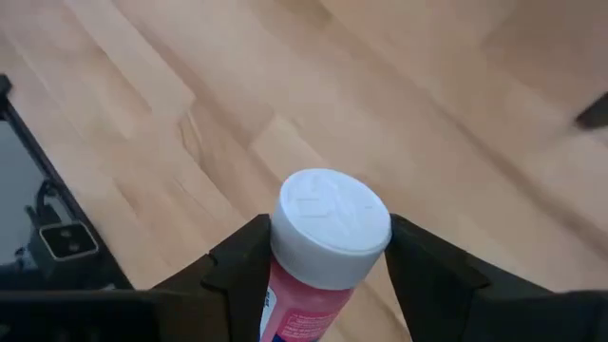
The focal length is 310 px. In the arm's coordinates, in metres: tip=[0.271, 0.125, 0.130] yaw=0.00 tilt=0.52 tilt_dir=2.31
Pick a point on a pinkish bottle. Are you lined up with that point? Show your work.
Pinkish bottle: pixel (328, 238)
Going straight down, the gripper lands at: (330, 225)
Gap right in the picture ~ 0.006 m
Gap up in the picture ~ 0.000 m
Picture right, in the arm's axes = (cos(yaw), sin(yaw)) = (cos(0.00), sin(0.00)) = (1.000, 0.000)
Picture up, in the arm's axes = (-sin(yaw), cos(yaw)) = (0.000, 1.000)
Move = gap right * picture right + gap up * picture up = 0.006 * (1.000, 0.000) + 0.000 * (0.000, 1.000) = (0.006, 0.000) m
Target = tip + move = (0.271, 0.125) + (0.006, 0.000) = (0.277, 0.125) m
Distance to move = sqrt(0.006**2 + 0.000**2) = 0.006 m
Lined up (within 0.02 m)? 0.006 < 0.02, so yes
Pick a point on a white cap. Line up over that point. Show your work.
White cap: pixel (332, 218)
Going straight down, the gripper lands at: (330, 225)
Gap right in the picture ~ 0.005 m
Gap up in the picture ~ 0.005 m
Picture right, in the arm's axes = (cos(yaw), sin(yaw)) = (cos(0.00), sin(0.00)) = (1.000, 0.000)
Picture up, in the arm's axes = (-sin(yaw), cos(yaw)) = (0.000, 1.000)
Move = gap right * picture right + gap up * picture up = 0.005 * (1.000, 0.000) + 0.005 * (0.000, 1.000) = (0.005, 0.005) m
Target = tip + move = (0.271, 0.125) + (0.005, 0.005) = (0.276, 0.130) m
Distance to move = sqrt(0.005**2 + 0.005**2) = 0.007 m
Lined up already (within 0.02 m)? 0.007 < 0.02, so yes
